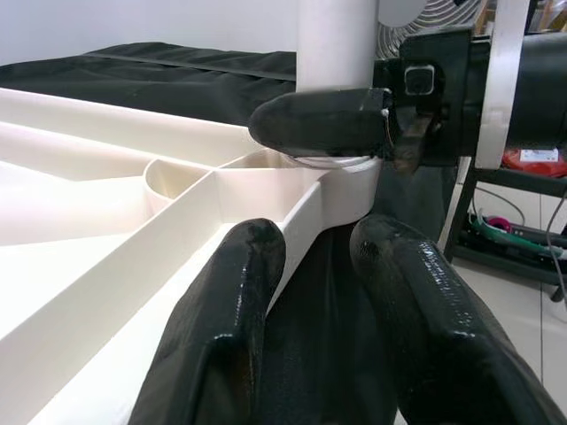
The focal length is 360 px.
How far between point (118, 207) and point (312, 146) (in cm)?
10.8

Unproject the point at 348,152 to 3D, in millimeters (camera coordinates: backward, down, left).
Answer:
(-146, -24, -25)

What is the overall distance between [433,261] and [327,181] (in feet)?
0.292

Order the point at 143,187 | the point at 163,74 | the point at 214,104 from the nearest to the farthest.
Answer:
1. the point at 143,187
2. the point at 214,104
3. the point at 163,74

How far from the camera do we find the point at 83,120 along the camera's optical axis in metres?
0.231

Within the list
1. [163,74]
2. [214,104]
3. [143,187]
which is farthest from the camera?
[163,74]

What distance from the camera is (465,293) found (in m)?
0.063

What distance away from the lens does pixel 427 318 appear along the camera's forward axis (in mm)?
59

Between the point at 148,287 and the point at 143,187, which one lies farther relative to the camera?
the point at 143,187

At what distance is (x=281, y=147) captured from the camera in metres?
0.157

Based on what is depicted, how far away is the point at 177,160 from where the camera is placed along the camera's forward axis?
0.645 feet

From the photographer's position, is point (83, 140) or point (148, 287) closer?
point (148, 287)

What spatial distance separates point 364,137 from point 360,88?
0.021 meters

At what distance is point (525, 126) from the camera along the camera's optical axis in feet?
0.431

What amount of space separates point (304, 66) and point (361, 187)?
2.22 inches

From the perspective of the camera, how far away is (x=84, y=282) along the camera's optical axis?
0.116m

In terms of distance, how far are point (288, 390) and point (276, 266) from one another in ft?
0.170

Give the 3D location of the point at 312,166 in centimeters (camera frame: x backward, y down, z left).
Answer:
(-15.5, -1.9, -1.1)

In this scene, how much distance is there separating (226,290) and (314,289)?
3.60 inches

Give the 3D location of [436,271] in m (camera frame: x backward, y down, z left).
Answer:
(-0.066, 0.011, -0.028)

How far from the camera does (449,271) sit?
0.067m

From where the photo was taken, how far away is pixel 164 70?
440mm

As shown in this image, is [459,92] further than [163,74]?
No
